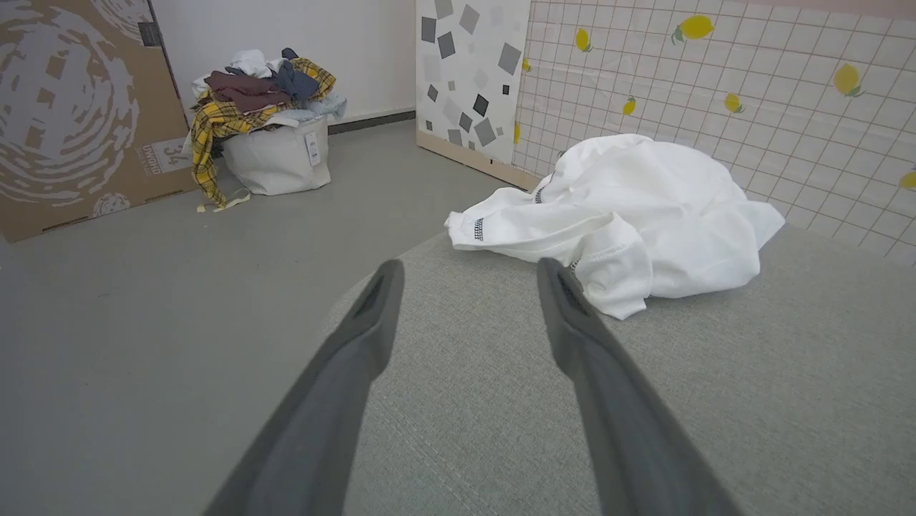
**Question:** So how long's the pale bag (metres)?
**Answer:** 0.35

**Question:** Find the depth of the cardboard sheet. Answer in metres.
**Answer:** 0.98

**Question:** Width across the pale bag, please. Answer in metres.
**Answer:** 0.23

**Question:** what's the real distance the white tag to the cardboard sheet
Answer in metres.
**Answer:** 0.68

